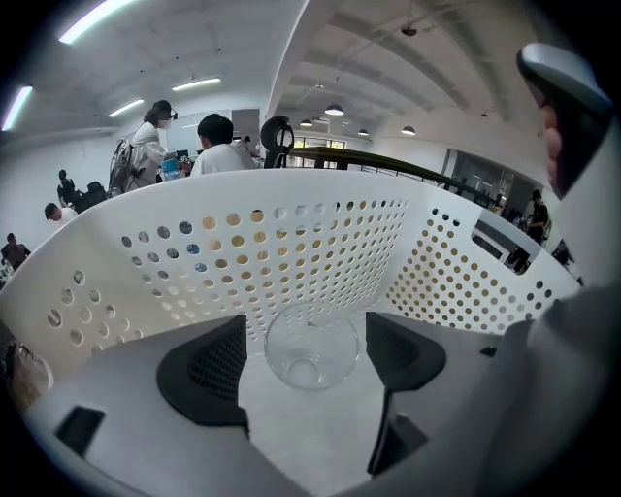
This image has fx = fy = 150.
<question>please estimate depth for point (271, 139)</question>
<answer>The estimated depth of point (271, 139) from the camera is 22.1 in.</answer>
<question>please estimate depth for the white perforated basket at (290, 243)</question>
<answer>The estimated depth of the white perforated basket at (290, 243) from the camera is 4.7 in.</answer>
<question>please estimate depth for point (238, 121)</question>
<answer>The estimated depth of point (238, 121) from the camera is 134.9 in.</answer>
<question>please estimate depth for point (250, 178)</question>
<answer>The estimated depth of point (250, 178) from the camera is 3.3 in.</answer>
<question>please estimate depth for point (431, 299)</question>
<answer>The estimated depth of point (431, 299) from the camera is 6.8 in.</answer>
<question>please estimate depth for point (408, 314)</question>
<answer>The estimated depth of point (408, 314) from the camera is 8.2 in.</answer>
